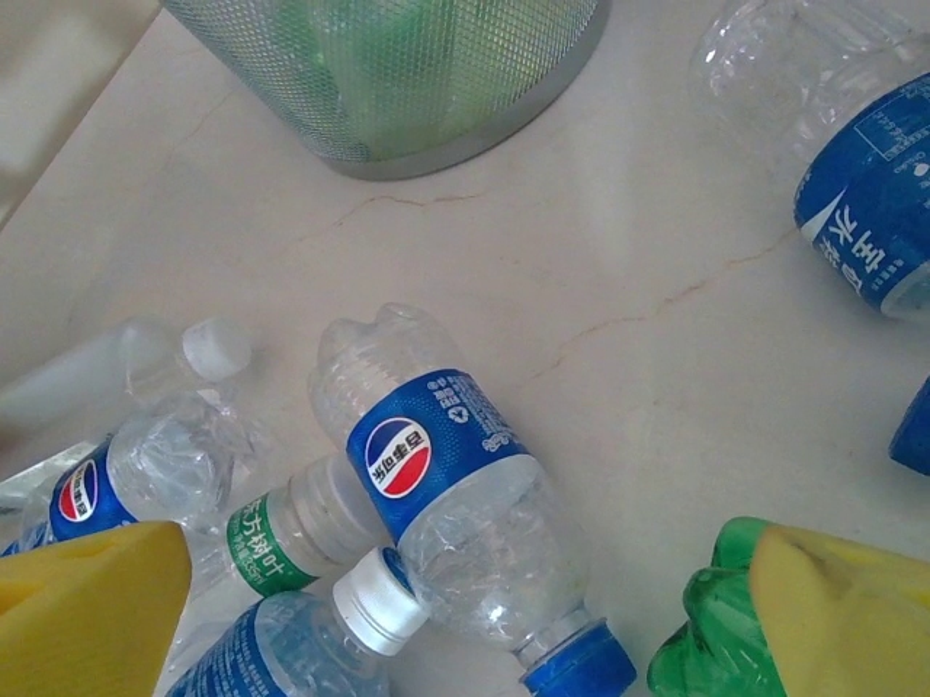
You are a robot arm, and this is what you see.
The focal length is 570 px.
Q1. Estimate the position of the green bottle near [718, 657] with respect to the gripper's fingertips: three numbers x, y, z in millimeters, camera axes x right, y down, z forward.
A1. (60, 40, 42)

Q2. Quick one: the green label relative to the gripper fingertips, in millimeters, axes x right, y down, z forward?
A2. (-76, 44, 115)

